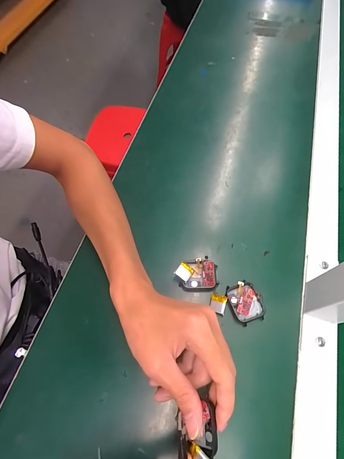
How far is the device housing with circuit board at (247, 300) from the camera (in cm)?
30.0
